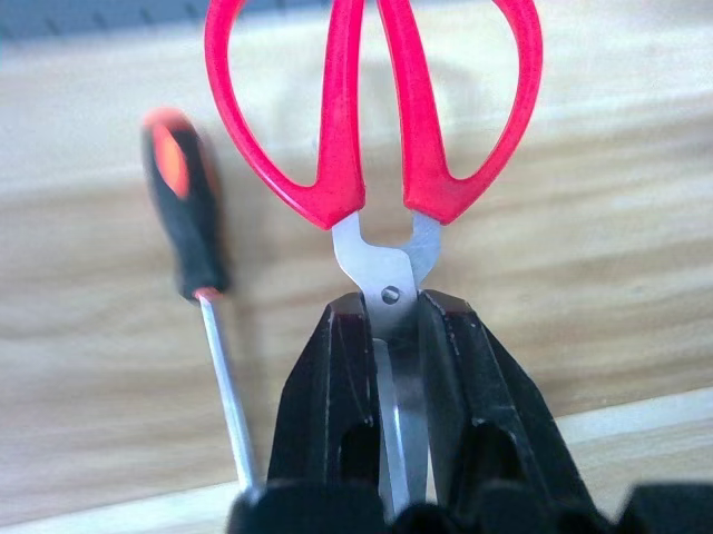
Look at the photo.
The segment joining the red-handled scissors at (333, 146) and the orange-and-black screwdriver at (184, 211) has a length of 87 millimetres.
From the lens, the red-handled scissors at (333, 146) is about 100 millimetres away.
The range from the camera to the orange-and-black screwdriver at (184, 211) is 164 millimetres.
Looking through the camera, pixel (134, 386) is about 155 millimetres away.
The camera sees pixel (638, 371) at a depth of 156 millimetres.
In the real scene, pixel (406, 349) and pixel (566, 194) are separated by 130 millimetres, point to point.
